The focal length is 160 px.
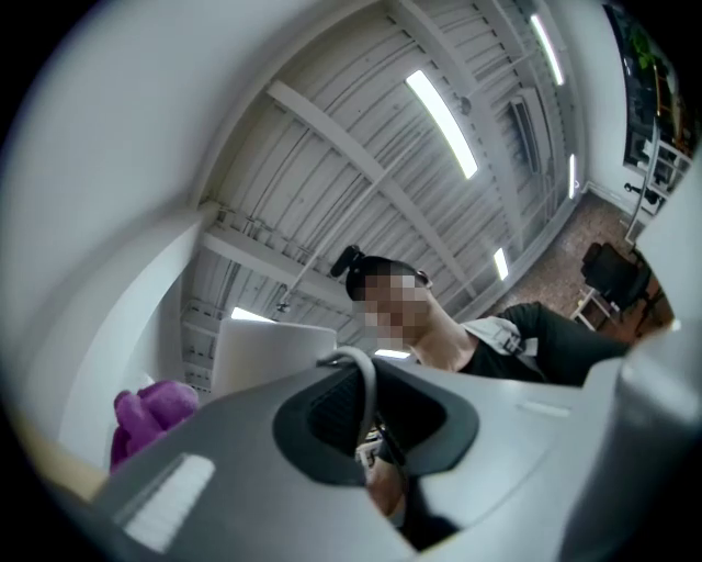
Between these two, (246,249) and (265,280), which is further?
(265,280)

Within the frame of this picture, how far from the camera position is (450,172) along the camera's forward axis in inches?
73.01

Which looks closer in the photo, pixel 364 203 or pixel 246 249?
pixel 246 249

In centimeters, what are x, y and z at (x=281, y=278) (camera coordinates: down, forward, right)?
(-0.9, 188.7, -94.6)

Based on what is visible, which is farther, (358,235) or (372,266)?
(358,235)

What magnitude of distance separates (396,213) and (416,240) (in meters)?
0.584

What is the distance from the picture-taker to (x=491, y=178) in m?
1.993

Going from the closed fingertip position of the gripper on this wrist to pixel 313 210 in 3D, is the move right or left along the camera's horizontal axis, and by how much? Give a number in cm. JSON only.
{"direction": "left", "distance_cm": 54.8}

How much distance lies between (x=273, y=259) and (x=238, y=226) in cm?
58.3

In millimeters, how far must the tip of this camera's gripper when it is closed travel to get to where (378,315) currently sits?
237

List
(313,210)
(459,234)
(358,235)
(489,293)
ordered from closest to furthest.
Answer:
(313,210), (358,235), (459,234), (489,293)

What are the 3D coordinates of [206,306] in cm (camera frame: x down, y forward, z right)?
(45.7, 213.7, -251.4)

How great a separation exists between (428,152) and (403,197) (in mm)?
712

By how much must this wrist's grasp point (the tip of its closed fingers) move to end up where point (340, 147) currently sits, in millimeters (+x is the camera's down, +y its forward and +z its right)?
(-1228, 1138, -180)

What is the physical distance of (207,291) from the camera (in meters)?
1.997

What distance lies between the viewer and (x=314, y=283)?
2.127 meters

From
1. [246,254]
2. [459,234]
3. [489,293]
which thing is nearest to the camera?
[246,254]

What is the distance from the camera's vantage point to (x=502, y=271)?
3216 mm

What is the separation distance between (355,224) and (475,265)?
2839mm

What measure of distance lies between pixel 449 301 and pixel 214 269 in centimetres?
427.7

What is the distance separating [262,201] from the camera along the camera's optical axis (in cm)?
157.4

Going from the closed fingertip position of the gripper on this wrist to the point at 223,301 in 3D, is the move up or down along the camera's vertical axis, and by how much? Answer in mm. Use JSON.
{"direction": "down", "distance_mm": 300}

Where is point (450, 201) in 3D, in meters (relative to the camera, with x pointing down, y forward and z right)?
(-1.141, 2.132, 1.326)

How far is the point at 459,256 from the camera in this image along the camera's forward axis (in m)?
2.881

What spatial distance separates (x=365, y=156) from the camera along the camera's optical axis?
4.414 feet

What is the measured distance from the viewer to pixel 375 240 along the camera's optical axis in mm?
2263

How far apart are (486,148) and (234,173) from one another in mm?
3263
